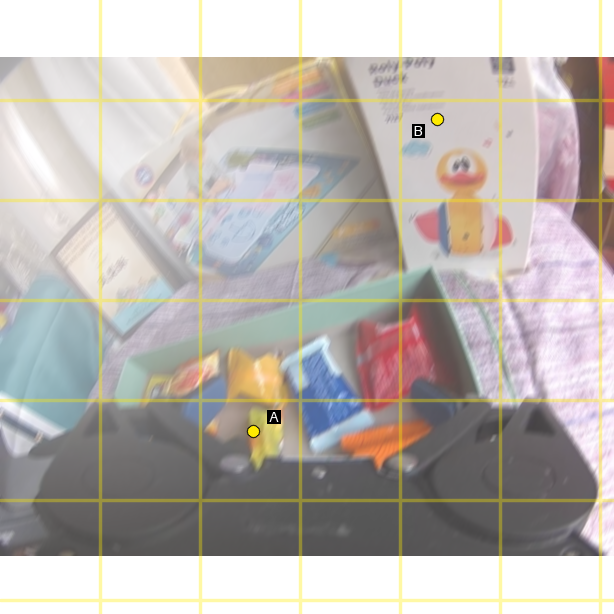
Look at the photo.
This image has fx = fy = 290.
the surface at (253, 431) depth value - 219mm
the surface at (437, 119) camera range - 160mm
